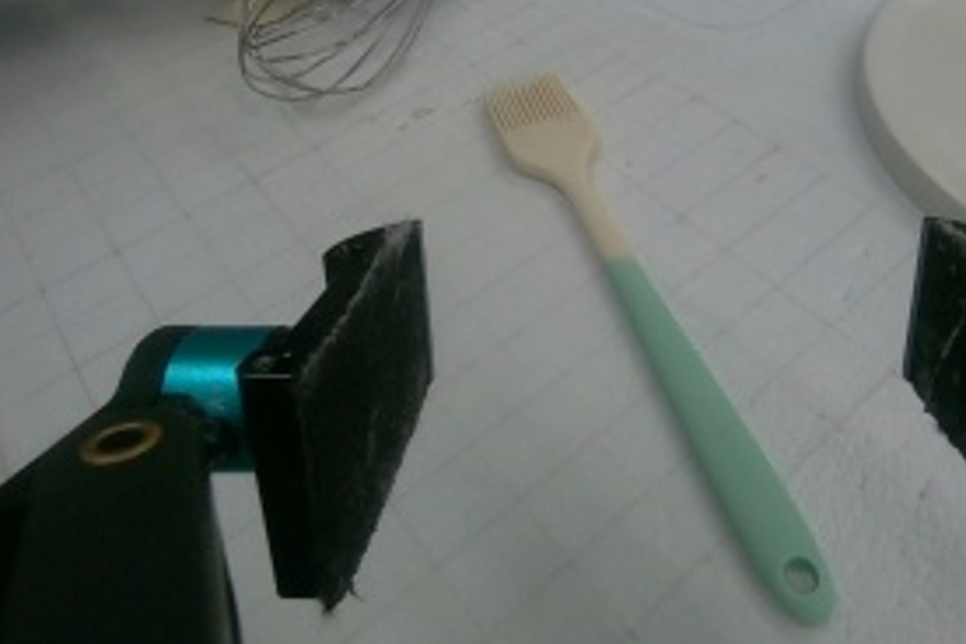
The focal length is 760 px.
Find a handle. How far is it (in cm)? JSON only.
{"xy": [638, 295], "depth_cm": 21.9}
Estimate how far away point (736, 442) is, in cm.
18.4
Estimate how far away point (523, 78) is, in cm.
29.8
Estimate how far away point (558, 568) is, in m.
0.172
